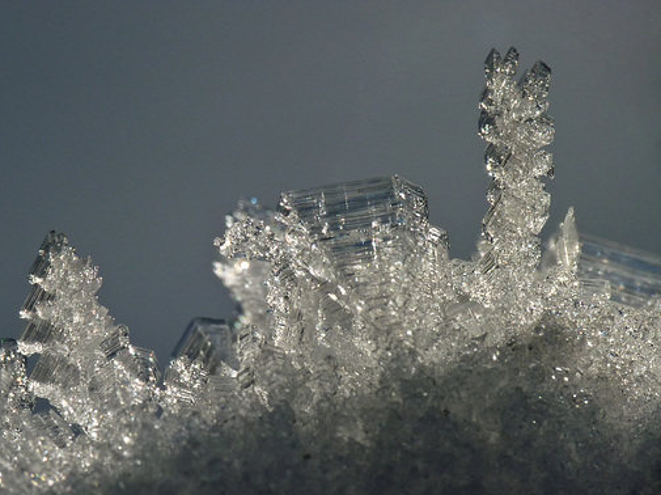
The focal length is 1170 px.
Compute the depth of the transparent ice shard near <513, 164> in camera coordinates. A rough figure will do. 6 centimeters, roughly.
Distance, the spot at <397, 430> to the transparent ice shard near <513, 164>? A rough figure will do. Approximately 2 centimeters.
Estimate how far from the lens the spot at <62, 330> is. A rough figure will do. It's roughly 6 centimeters from the lens.
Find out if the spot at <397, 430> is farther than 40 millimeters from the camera Yes
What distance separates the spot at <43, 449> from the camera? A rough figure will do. About 5 centimeters from the camera.
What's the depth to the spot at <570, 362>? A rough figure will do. The depth is 6 centimeters.
